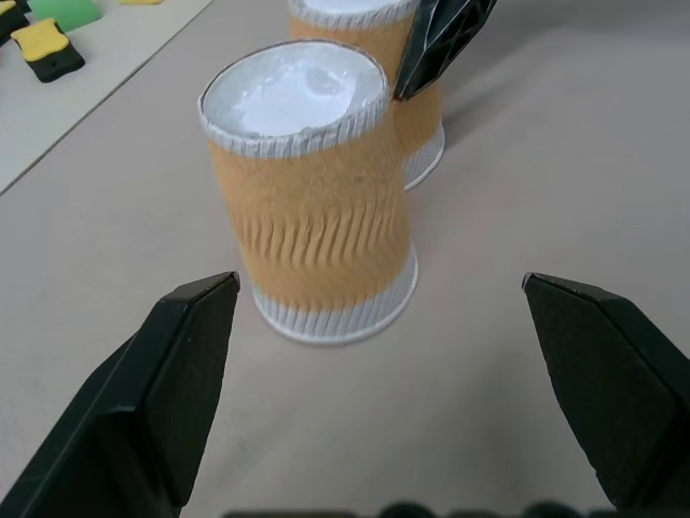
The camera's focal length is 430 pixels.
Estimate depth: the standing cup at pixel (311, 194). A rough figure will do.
124 millimetres
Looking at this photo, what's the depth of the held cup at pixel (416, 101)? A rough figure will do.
182 millimetres
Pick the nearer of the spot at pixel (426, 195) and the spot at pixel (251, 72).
The spot at pixel (251, 72)
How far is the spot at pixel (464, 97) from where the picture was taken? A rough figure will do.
246 millimetres
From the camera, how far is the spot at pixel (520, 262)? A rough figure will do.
174 millimetres
